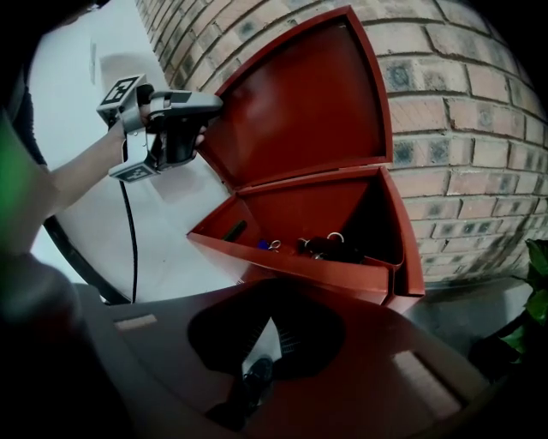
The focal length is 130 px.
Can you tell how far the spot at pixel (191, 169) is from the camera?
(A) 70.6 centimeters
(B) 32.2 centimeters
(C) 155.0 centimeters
B
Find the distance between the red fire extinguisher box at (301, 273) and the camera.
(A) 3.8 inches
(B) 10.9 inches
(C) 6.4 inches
A
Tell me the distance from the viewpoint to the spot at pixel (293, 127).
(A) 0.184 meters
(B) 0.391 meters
A
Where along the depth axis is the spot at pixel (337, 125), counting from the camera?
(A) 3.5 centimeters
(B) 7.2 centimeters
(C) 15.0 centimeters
C
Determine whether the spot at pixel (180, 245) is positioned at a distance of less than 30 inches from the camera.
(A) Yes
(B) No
A
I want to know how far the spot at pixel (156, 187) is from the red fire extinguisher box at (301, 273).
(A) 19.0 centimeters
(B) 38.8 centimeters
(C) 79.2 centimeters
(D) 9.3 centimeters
B
